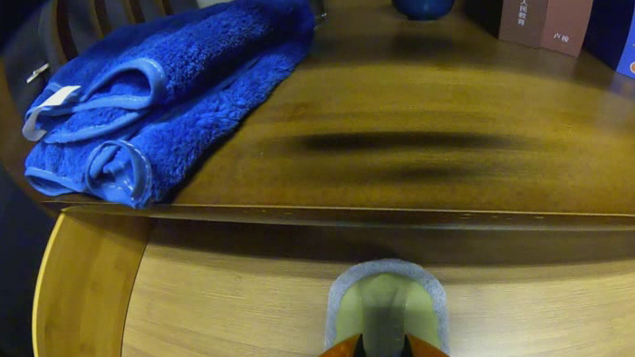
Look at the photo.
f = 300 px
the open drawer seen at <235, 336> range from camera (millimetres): 184
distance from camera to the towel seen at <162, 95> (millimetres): 103
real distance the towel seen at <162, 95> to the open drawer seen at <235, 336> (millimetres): 186
